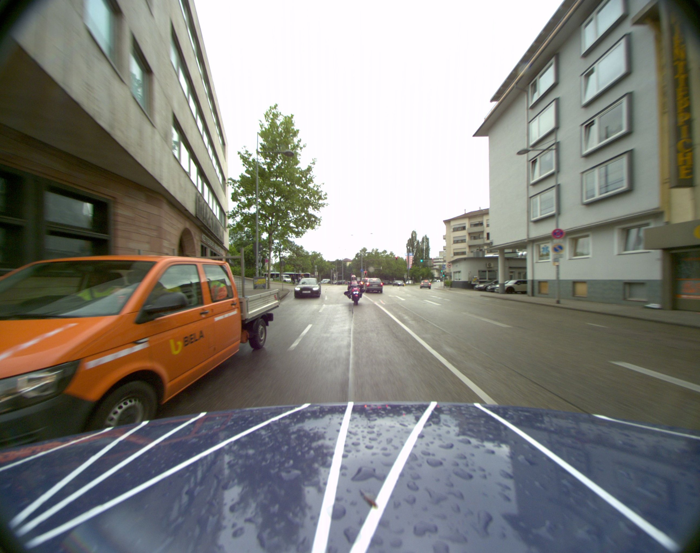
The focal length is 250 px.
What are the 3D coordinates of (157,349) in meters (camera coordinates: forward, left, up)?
(2.55, 2.01, -0.73)

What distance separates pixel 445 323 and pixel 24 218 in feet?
35.4

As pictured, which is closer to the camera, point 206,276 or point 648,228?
point 206,276

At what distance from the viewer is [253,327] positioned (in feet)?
16.6

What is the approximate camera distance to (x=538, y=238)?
1752 centimetres

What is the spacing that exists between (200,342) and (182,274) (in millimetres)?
924

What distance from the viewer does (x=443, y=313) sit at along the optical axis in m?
10.6

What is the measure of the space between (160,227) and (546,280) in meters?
22.1

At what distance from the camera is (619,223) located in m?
12.2

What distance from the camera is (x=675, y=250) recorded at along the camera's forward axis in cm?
995

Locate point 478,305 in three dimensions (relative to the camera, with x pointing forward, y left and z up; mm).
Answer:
(13324, -6911, -1421)

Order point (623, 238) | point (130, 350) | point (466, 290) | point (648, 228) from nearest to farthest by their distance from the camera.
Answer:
point (130, 350), point (648, 228), point (623, 238), point (466, 290)

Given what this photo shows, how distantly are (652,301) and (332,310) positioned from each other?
1445 cm

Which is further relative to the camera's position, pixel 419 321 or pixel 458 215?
pixel 458 215

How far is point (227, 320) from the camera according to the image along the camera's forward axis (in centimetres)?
405

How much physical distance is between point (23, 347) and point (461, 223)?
63.7 metres

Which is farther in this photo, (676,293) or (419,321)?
(676,293)

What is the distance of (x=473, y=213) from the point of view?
5501cm

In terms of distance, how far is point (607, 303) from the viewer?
12886mm

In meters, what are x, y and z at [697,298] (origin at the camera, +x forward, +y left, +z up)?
(9.45, -13.30, -0.75)

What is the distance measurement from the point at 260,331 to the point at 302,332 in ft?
7.19

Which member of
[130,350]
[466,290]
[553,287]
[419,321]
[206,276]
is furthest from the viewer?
[466,290]

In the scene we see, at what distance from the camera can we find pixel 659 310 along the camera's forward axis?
1041cm
